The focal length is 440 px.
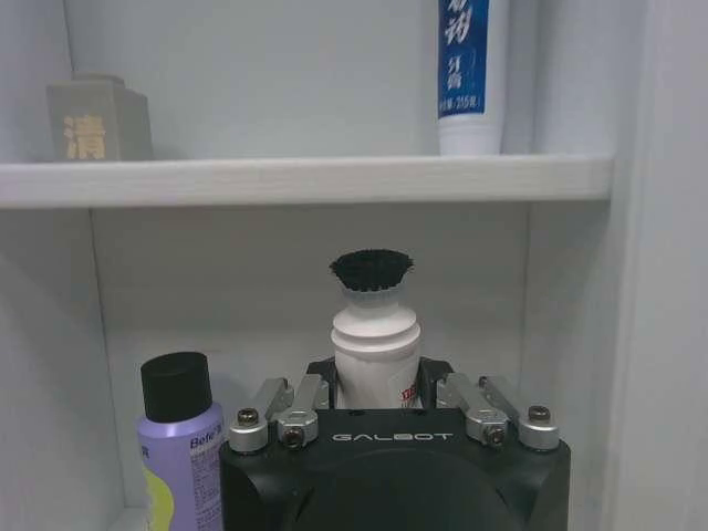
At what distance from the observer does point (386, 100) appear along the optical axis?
0.746 ft

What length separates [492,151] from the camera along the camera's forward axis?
0.677 ft

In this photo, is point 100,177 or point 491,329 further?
point 491,329

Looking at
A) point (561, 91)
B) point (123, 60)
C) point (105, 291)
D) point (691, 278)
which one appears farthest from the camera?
point (105, 291)

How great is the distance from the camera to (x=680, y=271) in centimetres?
14.3

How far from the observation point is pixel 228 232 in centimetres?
25.7

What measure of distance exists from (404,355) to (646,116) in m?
0.123

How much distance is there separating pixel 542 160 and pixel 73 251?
24.3 centimetres

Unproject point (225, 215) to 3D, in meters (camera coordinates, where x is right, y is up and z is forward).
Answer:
(-0.077, 0.033, 0.256)

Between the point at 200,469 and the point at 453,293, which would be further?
the point at 453,293

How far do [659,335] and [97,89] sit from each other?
0.251m

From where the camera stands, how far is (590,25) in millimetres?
175

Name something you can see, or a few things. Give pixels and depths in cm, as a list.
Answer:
- white bottle [376,350]: 18.2 cm
- lilac black-capped bottle [176,448]: 21.5 cm

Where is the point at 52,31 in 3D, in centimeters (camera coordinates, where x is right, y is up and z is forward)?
(-15.3, 12.1, 21.7)

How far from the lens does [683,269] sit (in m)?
0.142

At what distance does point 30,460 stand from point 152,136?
175 mm

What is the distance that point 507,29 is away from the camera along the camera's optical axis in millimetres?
199

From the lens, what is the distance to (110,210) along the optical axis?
0.257m
